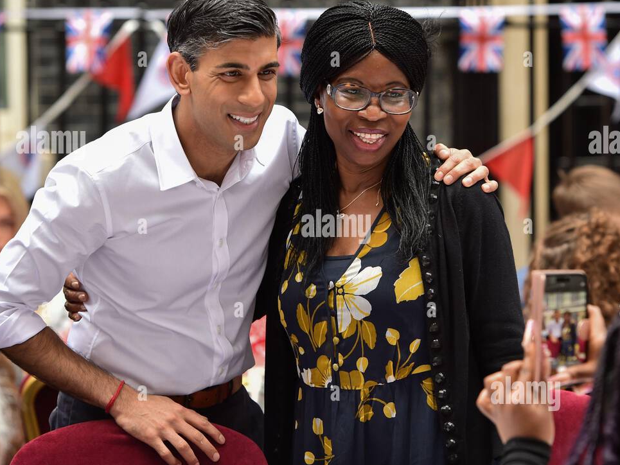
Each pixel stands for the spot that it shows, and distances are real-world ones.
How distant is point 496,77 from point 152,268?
490 centimetres

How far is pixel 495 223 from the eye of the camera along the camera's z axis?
2539 mm

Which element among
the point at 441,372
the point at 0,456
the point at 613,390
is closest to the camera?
the point at 613,390

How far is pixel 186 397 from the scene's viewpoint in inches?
105

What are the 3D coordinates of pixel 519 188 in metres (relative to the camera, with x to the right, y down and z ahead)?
(1.33, -0.28, 6.41)

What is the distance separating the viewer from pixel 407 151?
267 cm

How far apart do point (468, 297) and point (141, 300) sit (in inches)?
33.2

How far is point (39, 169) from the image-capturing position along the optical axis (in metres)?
6.50

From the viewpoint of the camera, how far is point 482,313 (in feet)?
8.22

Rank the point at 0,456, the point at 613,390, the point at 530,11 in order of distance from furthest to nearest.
1. the point at 530,11
2. the point at 0,456
3. the point at 613,390

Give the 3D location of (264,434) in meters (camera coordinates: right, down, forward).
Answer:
(-0.13, 0.56, 2.77)

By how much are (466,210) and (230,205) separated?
613mm

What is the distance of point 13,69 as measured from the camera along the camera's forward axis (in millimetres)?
7492

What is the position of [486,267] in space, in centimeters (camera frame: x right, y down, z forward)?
(44, 9, 252)

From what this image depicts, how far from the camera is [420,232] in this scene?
2.49 metres

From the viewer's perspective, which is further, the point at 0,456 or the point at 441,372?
the point at 0,456

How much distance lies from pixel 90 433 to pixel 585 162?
5.29m

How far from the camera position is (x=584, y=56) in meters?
6.35

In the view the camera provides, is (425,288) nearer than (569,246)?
Yes

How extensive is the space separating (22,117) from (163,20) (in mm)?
1420

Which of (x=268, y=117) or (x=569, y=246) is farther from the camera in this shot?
(x=569, y=246)

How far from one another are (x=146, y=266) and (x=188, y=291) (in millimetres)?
129

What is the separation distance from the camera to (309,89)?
266cm
